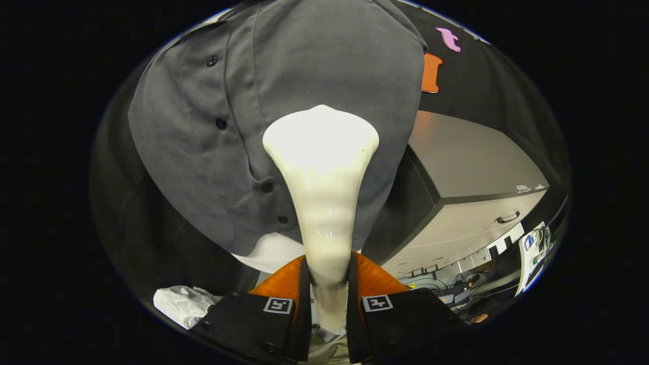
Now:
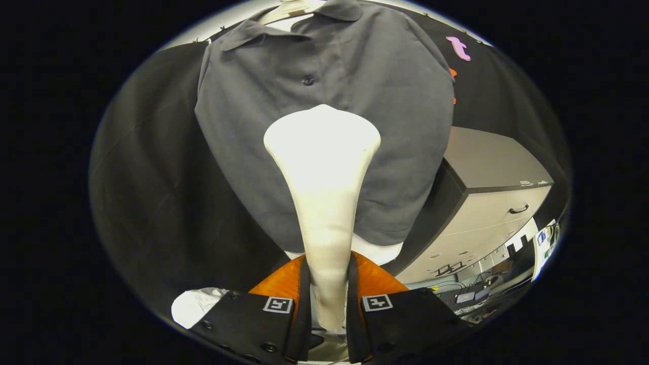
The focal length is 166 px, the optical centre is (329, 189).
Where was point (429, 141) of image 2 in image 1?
[384, 121]
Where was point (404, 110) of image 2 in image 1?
[339, 74]
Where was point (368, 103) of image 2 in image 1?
[281, 70]
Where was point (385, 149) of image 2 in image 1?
hidden
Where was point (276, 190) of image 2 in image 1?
[196, 192]
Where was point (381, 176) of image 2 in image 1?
hidden
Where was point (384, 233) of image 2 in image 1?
hidden
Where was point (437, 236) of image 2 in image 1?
[402, 248]
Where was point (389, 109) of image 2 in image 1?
[312, 75]
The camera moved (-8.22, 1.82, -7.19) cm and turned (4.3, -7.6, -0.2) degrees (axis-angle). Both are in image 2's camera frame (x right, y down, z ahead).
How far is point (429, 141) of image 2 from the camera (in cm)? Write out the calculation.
Match in image 1: (384, 121)
Lens distortion: too large to triangulate
Depth by eye ≈ 21.5 cm
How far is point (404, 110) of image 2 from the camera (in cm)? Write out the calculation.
Match in image 1: (339, 74)
Lens distortion: too large to triangulate
Depth by eye ≈ 19.4 cm
